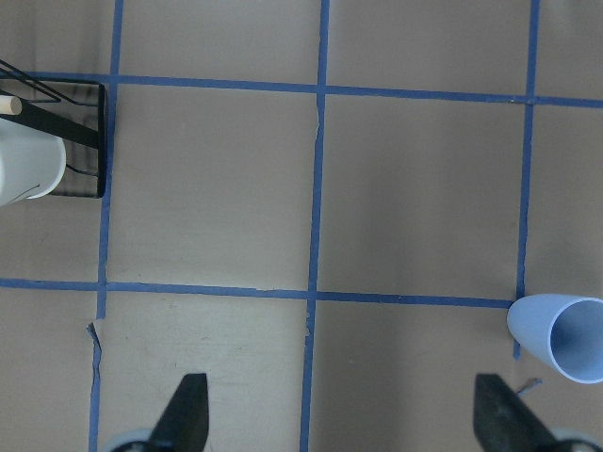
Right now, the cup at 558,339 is 43.0 centimeters from the gripper tips.
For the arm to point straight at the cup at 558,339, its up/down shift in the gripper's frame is 10.2 centimeters down.
